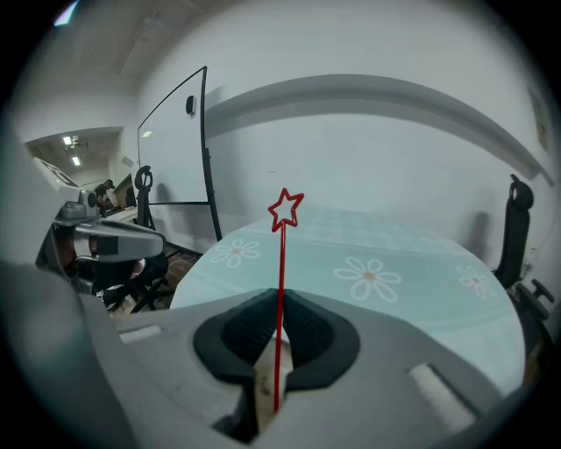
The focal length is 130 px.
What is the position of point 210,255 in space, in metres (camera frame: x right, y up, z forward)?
(-0.219, -0.099, 0.375)

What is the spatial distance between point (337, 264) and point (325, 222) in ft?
0.982

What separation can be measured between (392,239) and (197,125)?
3.614 ft

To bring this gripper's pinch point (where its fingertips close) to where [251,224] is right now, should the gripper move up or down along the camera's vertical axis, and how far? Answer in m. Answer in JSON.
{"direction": "up", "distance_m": 0.047}

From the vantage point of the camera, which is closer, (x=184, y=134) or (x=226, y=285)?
(x=226, y=285)

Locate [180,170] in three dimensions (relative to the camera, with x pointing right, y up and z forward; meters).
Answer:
(-0.698, 0.365, 0.744)

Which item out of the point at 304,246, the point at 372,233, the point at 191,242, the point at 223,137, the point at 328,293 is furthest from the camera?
the point at 191,242

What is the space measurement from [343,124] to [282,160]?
16.75 inches

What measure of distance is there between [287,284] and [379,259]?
10.33 inches

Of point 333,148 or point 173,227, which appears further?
point 173,227

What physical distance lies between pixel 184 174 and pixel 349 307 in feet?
3.467

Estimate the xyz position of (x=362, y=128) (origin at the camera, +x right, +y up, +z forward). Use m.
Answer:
(0.450, 0.530, 0.575)

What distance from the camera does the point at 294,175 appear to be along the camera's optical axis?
31.84 inches

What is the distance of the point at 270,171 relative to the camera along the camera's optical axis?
855 millimetres

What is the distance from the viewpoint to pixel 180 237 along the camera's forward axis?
158.4cm

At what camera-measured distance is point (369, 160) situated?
62.2 centimetres

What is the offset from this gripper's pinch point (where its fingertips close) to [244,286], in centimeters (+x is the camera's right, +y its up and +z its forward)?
(-7.2, -8.4, 16.0)

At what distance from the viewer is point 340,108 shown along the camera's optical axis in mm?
573

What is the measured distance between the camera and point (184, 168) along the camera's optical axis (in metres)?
0.725

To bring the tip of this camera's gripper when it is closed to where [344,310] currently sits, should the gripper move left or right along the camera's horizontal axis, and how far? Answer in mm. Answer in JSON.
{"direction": "right", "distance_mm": 116}

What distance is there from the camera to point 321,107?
1.990 feet

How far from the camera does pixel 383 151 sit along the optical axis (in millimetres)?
575

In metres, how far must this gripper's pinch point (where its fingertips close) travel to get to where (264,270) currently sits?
0.220

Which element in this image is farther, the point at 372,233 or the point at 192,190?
the point at 192,190

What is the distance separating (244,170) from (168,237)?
72.50 inches

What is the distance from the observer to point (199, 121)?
574 millimetres

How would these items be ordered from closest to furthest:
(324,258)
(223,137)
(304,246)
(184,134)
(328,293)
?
(328,293) → (324,258) → (304,246) → (184,134) → (223,137)
